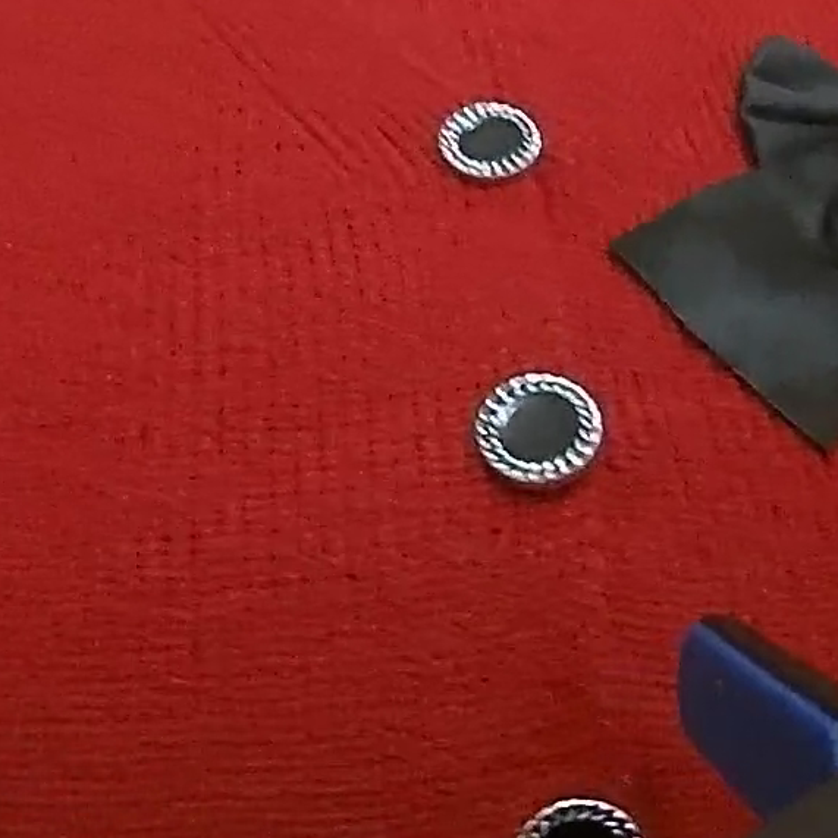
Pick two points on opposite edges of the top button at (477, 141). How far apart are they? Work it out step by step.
Actual span: about 2.2 cm
Edge pixels: (438, 141), (542, 141)
Span in pixels = 542 - 438 = 104 px
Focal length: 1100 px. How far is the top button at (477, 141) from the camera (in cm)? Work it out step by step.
Distance from the camera = focal length * actual span / span in pixels = 1100 * 2.2 / 104 = 23.3 cm
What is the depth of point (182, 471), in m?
0.179
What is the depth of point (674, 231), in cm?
21.3
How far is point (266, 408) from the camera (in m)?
0.186
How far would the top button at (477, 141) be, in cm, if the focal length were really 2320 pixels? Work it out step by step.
Distance from the camera = focal length * actual span / span in pixels = 2320 * 2.2 / 104 = 49.1 cm
